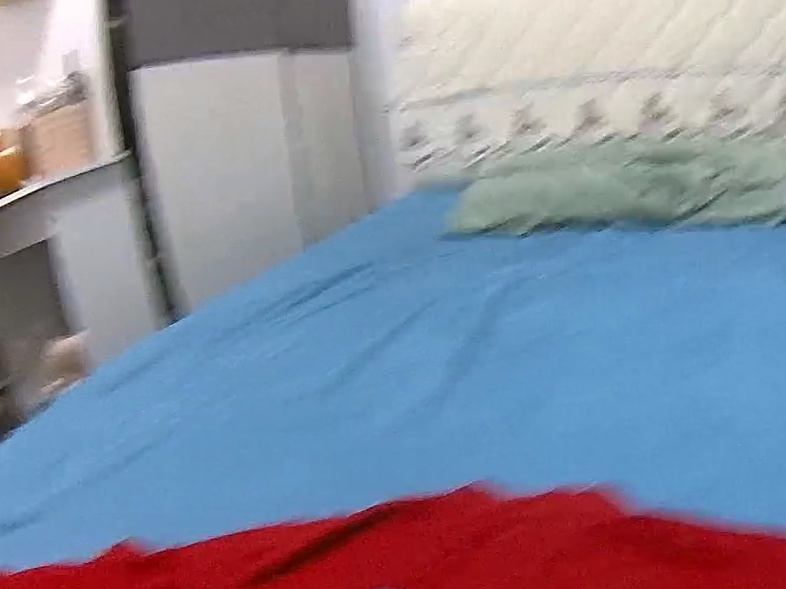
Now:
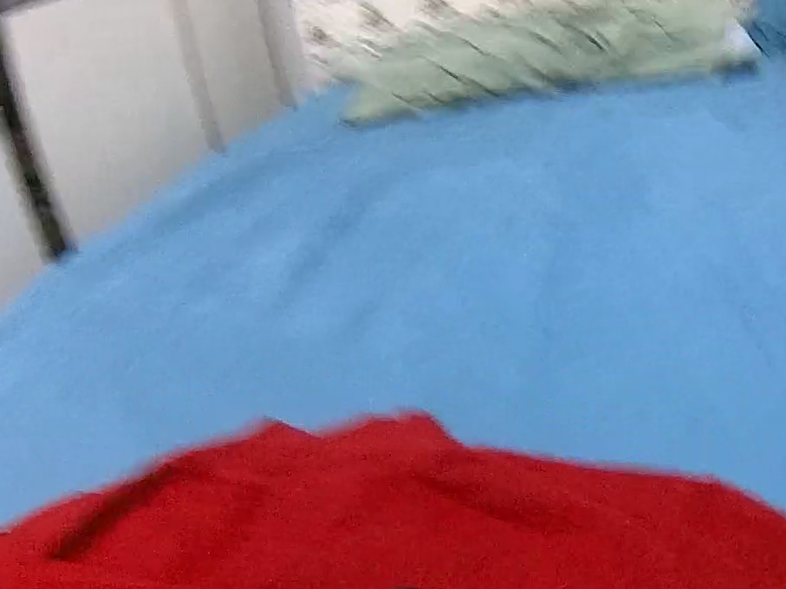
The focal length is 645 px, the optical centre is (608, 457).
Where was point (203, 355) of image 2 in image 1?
[391, 425]
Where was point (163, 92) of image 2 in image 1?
[269, 171]
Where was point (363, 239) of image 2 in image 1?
[507, 347]
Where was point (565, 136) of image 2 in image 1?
[657, 272]
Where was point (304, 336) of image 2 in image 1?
[485, 422]
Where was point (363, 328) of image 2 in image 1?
[536, 421]
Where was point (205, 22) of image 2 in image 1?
[310, 109]
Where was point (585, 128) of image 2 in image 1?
[673, 265]
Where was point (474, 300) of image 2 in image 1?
[621, 409]
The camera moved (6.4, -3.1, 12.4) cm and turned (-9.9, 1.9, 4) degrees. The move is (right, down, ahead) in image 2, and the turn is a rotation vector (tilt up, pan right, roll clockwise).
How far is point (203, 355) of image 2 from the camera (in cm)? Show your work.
In image 1: (391, 425)
Lens distortion: too large to triangulate
Depth ≈ 34.5 cm
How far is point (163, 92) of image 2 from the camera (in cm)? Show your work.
In image 1: (269, 171)
Lens distortion: too large to triangulate
Depth ≈ 92.4 cm
